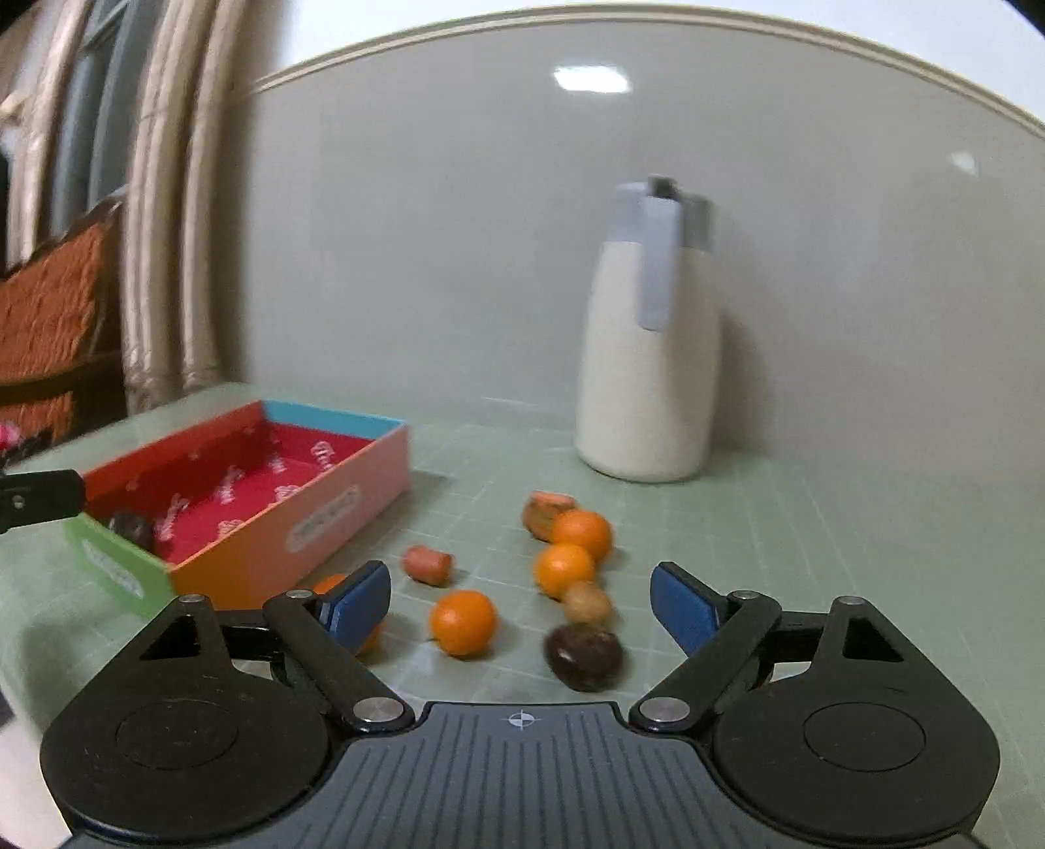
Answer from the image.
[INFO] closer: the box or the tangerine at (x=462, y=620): tangerine
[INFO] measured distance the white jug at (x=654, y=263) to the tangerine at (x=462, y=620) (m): 0.273
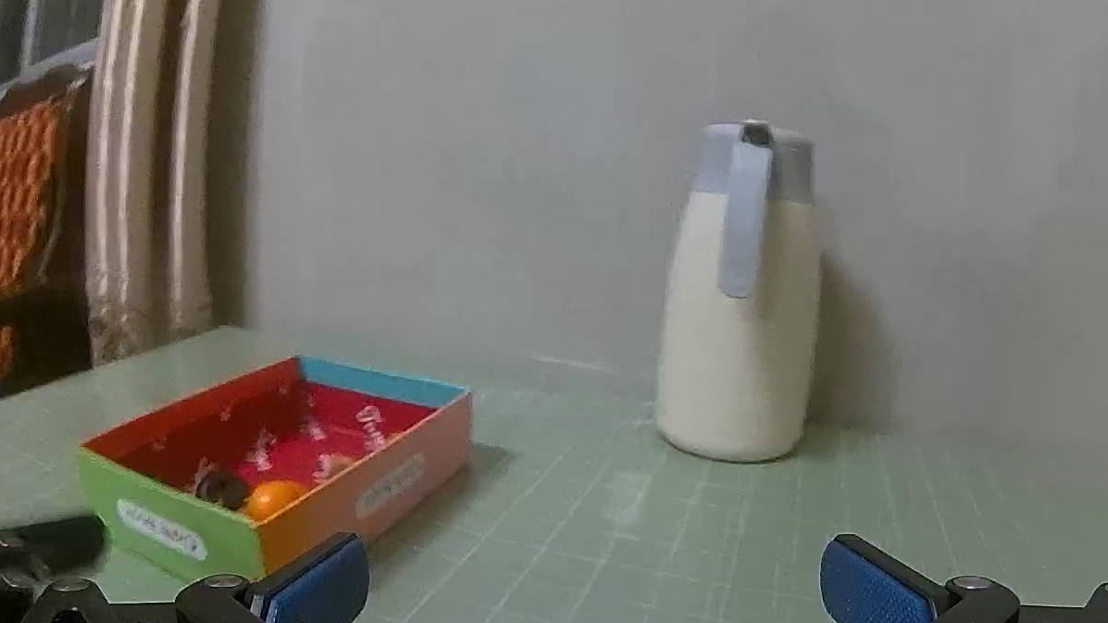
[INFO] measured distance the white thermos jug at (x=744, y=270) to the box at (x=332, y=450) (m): 0.331
